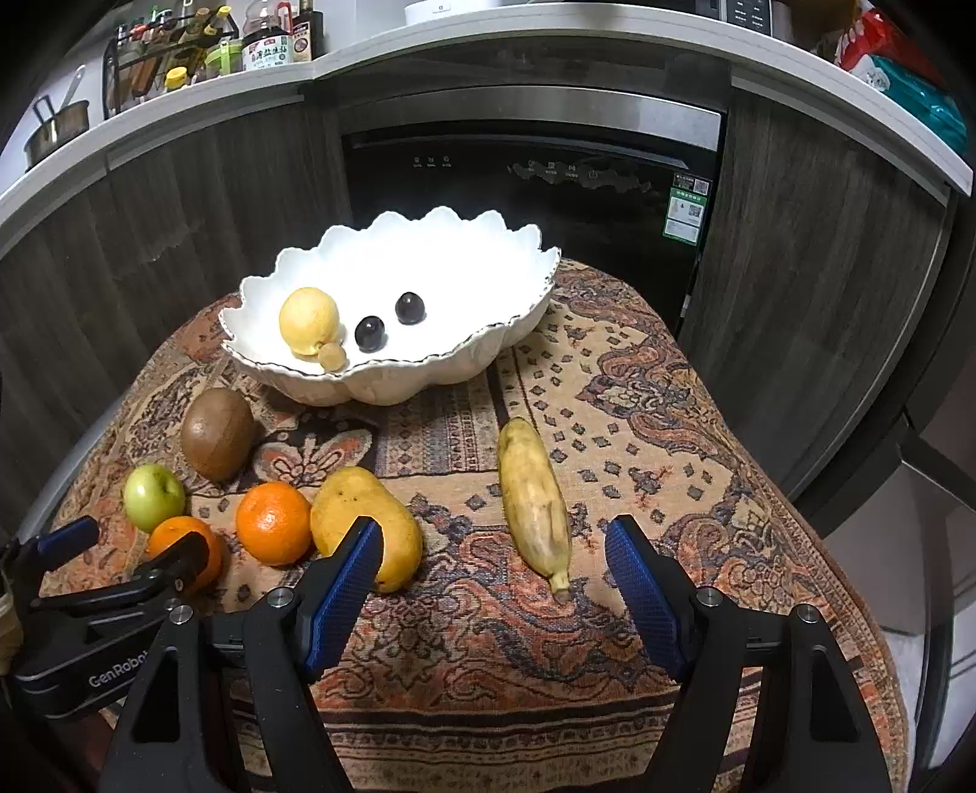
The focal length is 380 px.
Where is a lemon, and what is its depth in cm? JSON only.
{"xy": [308, 319], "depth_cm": 26.4}
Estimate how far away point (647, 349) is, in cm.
29.8
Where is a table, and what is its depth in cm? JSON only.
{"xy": [488, 683], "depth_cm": 13.6}
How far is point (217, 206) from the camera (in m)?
0.394
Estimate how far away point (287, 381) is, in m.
0.192
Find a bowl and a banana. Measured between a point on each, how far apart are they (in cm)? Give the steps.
Bowl: pixel (488, 357), depth ≈ 22.4 cm
Banana: pixel (534, 504), depth ≈ 17.7 cm
Offset across the image ≈ 8.1 cm
Depth offset = 22.4 − 17.7 = 4.7 cm
Straight-line distance = √(offset across the image² + depth offset²) = √(8.1² + 4.7²) = 9.4 cm
